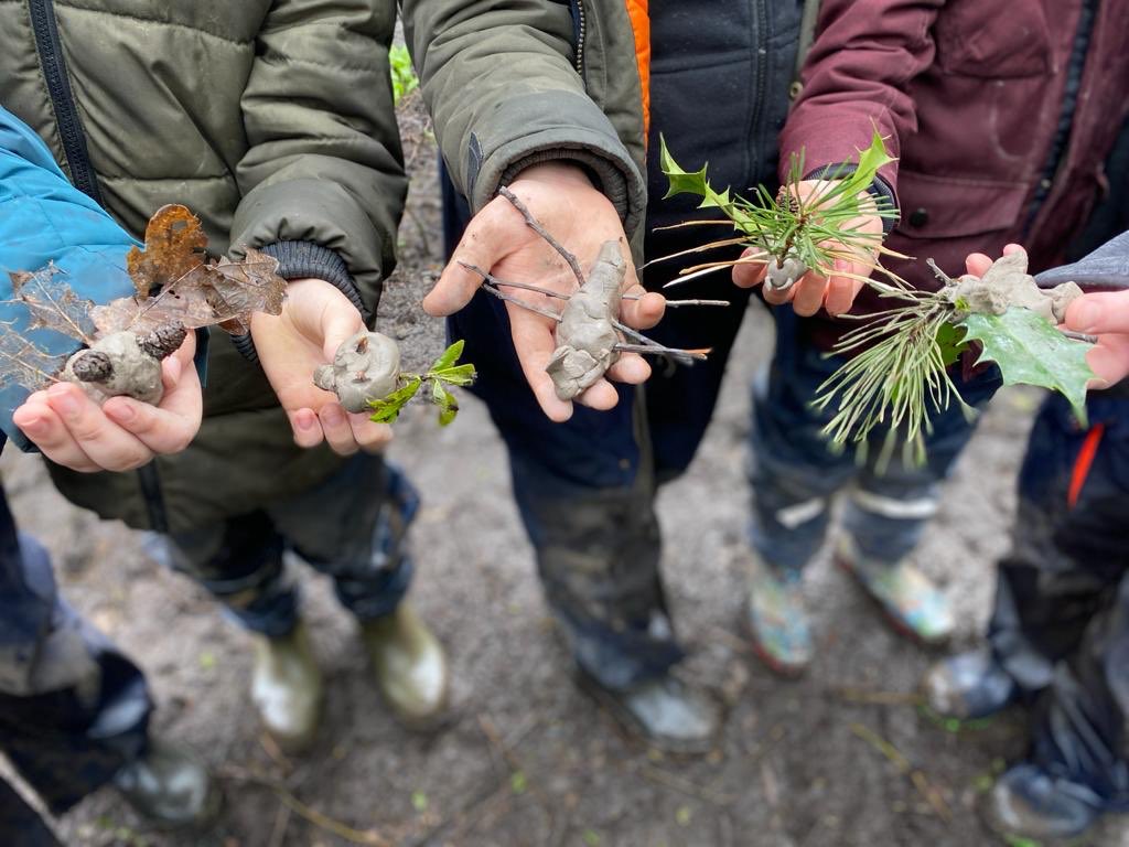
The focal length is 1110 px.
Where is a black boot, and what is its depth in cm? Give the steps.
Pixel: (170, 789)
Edge pixels: (122, 768), (218, 811)
Span in the image = √((218 − 122)² + (811 − 768)²) = 105 px
Physical span ≈ 10.0 cm
Distance from the camera = focal length × physical span ÷ span in the image = 1110 × 10.0 ÷ 105 = 105.7 cm
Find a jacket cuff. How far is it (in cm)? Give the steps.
Pixel: (554, 142)
Edge pixels: (470, 133), (640, 170)
Span in the image = √((640 − 470)² + (170 − 133)²) = 174 px
Physical span ≈ 10.3 cm
Distance from the camera = focal length × physical span ÷ span in the image = 1110 × 10.3 ÷ 174 = 65.7 cm
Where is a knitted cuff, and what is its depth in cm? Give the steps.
Pixel: (301, 269)
Edge pixels: (232, 338), (336, 253)
Span in the image = √((336 − 232)² + (338 − 253)²) = 134 px
Physical span ≈ 8.2 cm
Distance from the camera = focal length × physical span ÷ span in the image = 1110 × 8.2 ÷ 134 = 67.9 cm
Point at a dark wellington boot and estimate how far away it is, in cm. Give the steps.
Pixel: (662, 713)
Edge pixels: (580, 685), (719, 731)
Span in the image = √((719 − 580)² + (731 − 685)²) = 146 px
Physical span ≈ 14.9 cm
Distance from the camera = focal length × physical span ÷ span in the image = 1110 × 14.9 ÷ 146 = 113.3 cm
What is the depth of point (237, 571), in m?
1.014
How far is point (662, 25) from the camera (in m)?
0.744
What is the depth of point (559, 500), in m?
0.983
